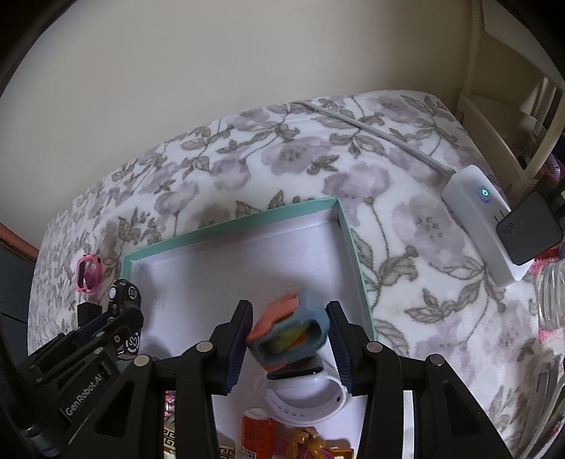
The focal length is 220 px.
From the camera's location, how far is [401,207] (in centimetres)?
17.8

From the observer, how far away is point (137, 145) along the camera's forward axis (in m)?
0.323

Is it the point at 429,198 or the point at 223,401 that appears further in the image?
the point at 429,198

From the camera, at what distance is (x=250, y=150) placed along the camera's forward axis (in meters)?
0.248

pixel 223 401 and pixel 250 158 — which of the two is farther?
pixel 250 158

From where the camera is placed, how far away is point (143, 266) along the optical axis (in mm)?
215

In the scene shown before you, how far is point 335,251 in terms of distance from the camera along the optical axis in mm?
175

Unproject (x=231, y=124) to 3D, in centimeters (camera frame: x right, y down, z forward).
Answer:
(-8.3, -18.8, 28.3)

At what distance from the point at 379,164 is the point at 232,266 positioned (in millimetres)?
179

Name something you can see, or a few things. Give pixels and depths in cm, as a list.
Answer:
- coral-and-blue block (290, 332): 9.5 cm

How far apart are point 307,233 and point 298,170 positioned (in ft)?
0.252

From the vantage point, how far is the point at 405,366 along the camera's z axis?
0.066m

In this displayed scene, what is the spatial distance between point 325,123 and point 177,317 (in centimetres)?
28.0

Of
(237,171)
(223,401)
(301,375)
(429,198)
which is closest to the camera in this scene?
(301,375)

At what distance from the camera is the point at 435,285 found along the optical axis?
0.481 feet

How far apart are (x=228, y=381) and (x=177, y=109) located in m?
0.393

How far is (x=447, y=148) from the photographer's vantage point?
19.2cm

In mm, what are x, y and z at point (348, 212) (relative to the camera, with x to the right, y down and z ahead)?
(56, -33, 189)
